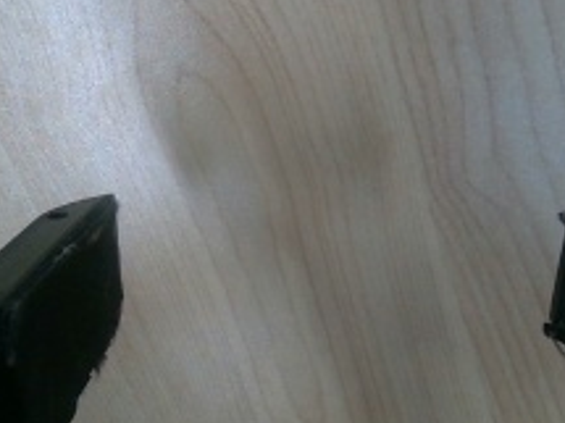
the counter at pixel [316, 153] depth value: 137 millimeters
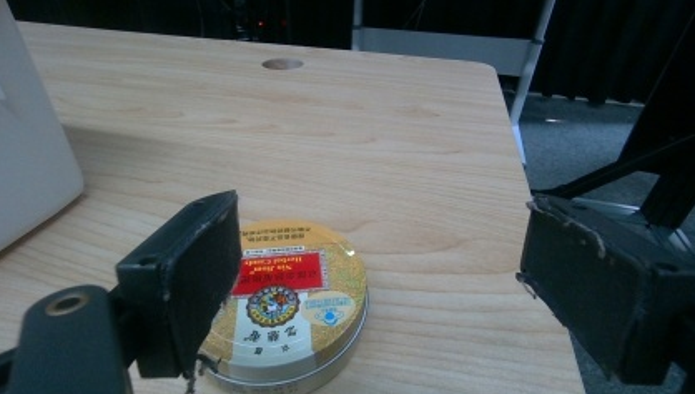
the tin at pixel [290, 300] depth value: 129 millimeters
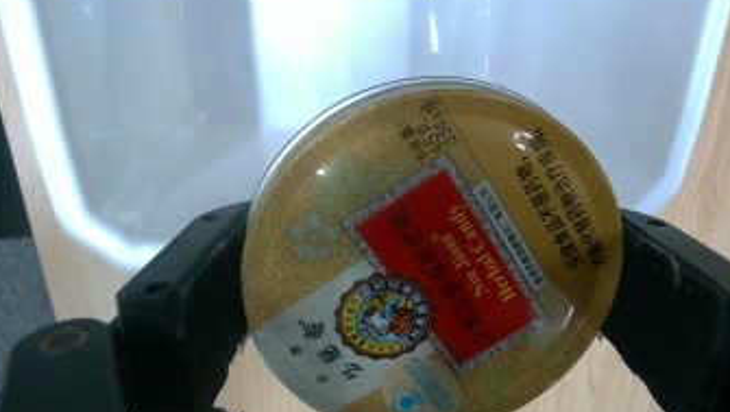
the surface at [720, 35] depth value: 275 millimeters
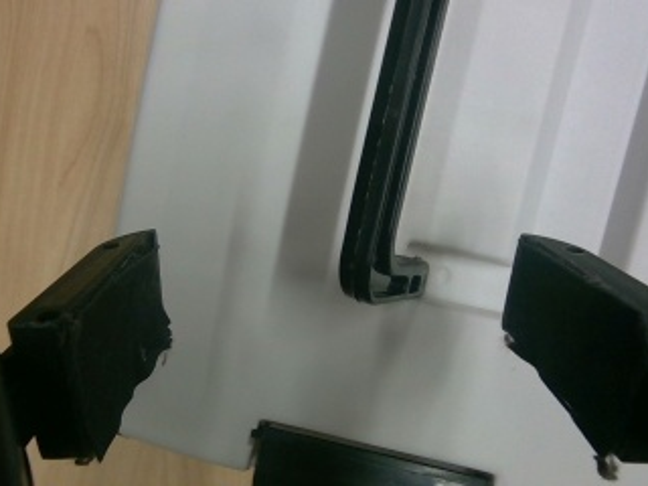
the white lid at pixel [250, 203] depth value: 127 millimeters
